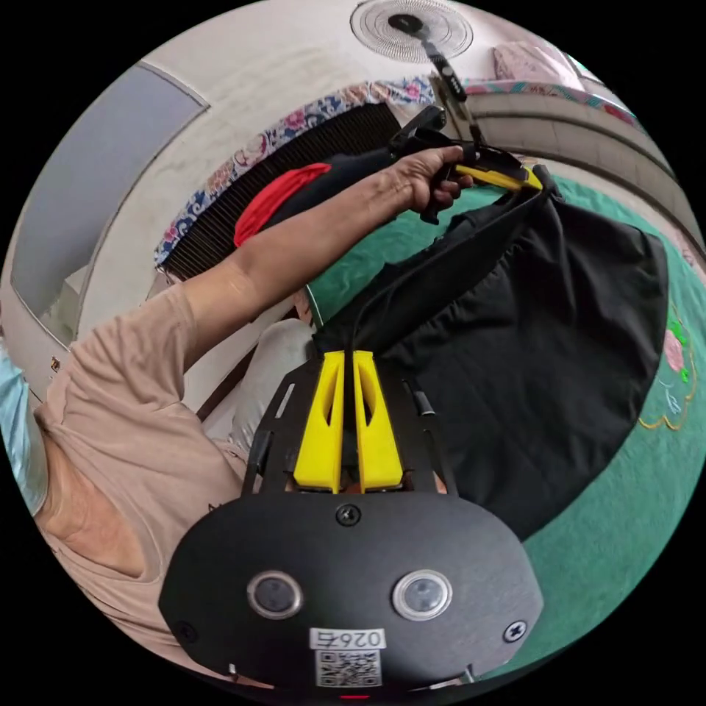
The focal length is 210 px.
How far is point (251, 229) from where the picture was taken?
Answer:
approximately 54.2cm
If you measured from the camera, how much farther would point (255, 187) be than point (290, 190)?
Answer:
approximately 27.3cm
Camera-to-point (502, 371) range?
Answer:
approximately 23.7cm
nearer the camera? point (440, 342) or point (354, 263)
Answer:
point (440, 342)
